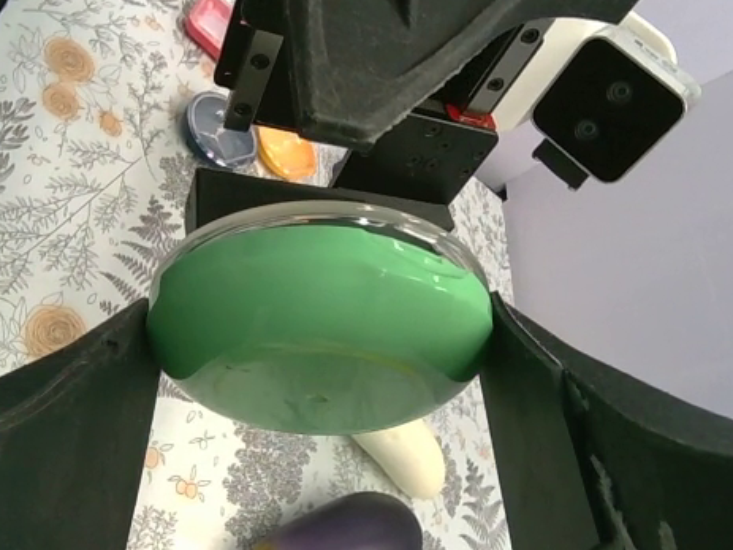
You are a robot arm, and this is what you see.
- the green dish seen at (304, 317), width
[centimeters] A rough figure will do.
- Somewhere near 7 centimeters.
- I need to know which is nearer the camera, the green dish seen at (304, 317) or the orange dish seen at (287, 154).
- The green dish is nearer the lens.
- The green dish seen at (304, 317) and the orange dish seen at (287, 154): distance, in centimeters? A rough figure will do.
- Around 51 centimeters.
